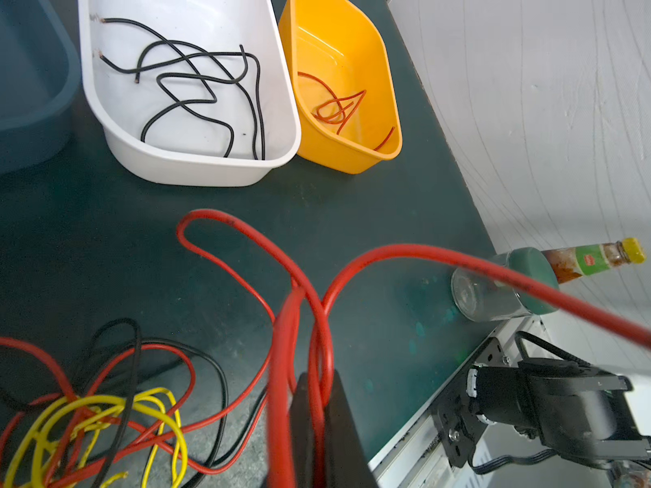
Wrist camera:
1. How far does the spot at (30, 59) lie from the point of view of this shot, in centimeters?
19.6 centimeters
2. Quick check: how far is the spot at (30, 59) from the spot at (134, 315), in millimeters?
202 millimeters
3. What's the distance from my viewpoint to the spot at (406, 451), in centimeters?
31.0 centimeters
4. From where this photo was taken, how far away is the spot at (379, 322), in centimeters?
33.9 centimeters
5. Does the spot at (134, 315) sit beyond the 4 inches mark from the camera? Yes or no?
Yes
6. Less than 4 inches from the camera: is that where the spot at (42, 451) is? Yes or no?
No
